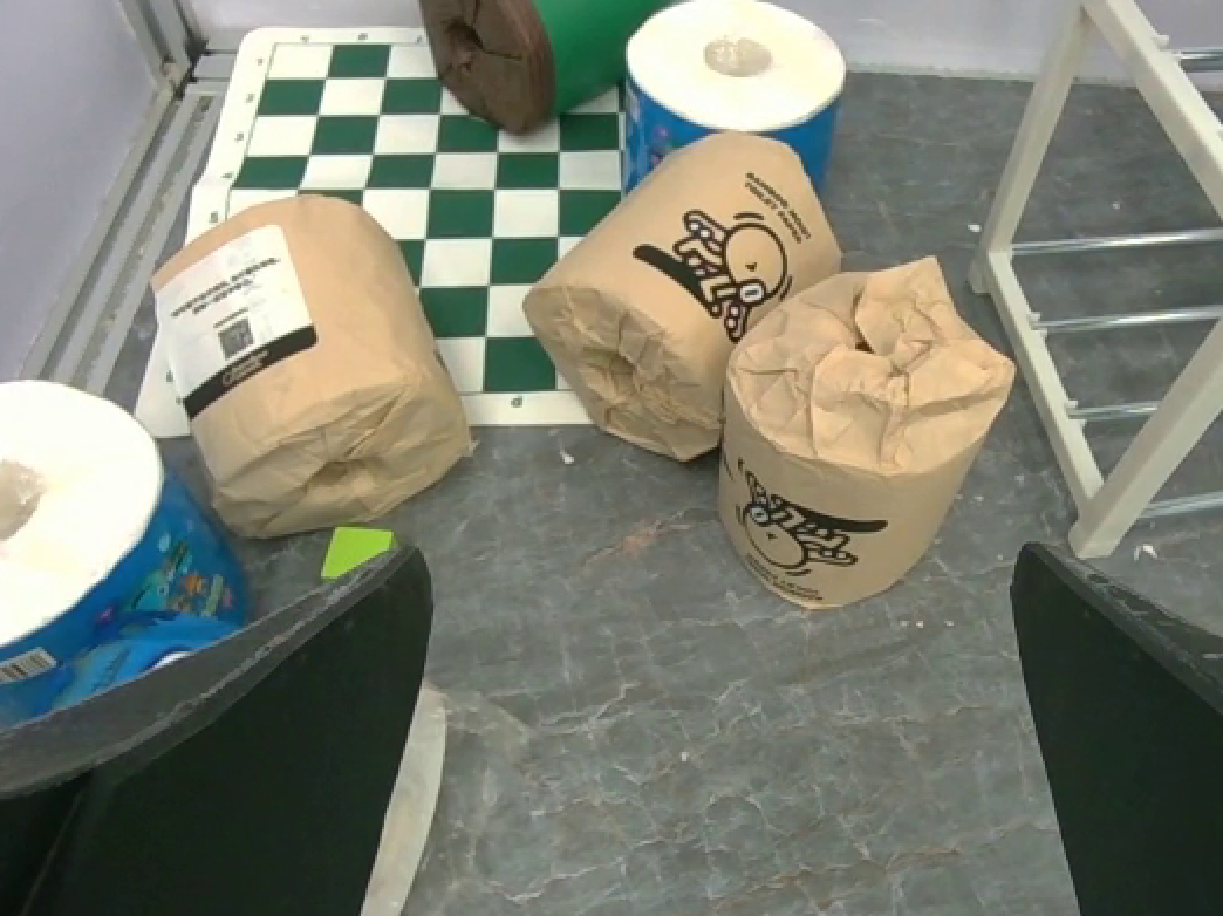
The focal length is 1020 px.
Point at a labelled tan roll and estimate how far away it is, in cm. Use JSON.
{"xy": [715, 240], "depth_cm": 43.8}
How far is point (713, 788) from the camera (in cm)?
41.1
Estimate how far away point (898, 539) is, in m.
0.42
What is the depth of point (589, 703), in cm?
42.8
